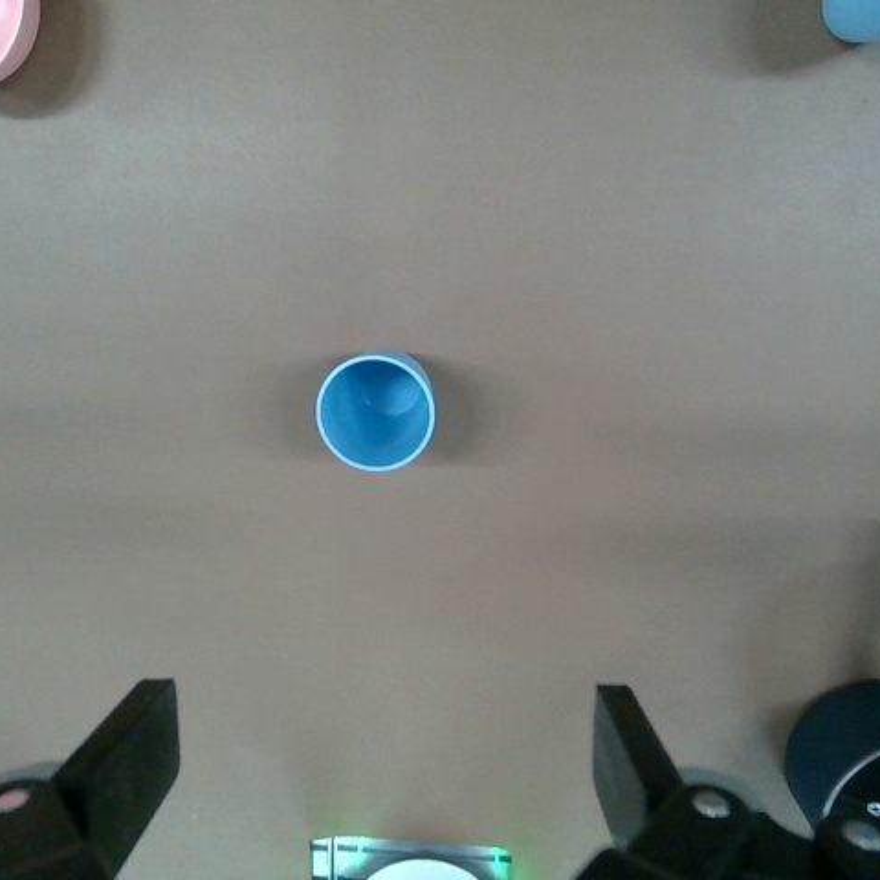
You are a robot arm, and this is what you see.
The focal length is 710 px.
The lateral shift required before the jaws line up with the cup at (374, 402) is 3.7 centimeters to the left.
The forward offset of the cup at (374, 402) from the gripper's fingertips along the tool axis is 41.9 centimeters.
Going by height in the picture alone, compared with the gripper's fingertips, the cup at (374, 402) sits higher.
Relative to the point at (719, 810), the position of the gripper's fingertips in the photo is higher.
